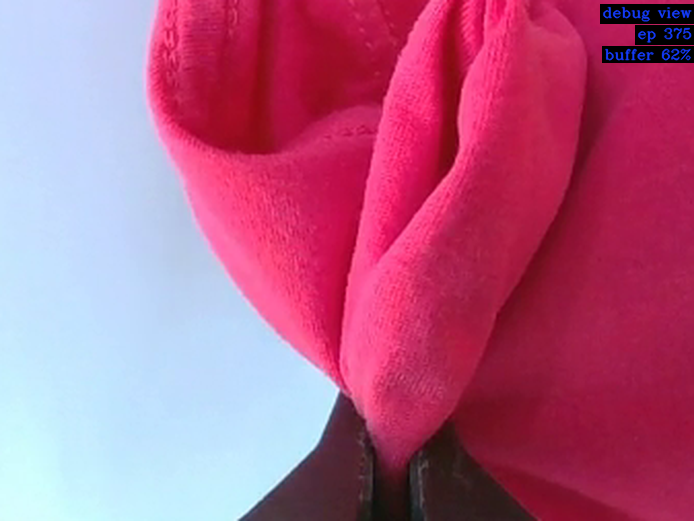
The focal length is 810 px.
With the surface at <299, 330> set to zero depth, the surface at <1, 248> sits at 15.8cm.
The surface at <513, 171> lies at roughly 11.5cm from the camera.
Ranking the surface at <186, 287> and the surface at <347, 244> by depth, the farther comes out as the surface at <186, 287>.
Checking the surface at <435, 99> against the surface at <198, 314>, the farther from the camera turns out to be the surface at <198, 314>.
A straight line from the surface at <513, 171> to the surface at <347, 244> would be 2.7cm long.
